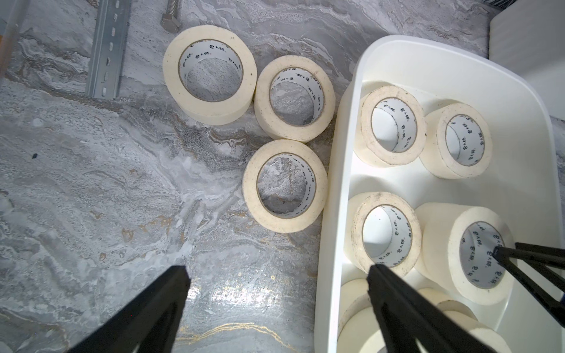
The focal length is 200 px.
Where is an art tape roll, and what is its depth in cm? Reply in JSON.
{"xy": [203, 42], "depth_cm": 25.8}
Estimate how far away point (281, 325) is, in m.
0.268
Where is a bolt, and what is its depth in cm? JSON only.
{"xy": [169, 22], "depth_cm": 26.8}
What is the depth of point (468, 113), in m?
0.326
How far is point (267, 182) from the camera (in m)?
0.287
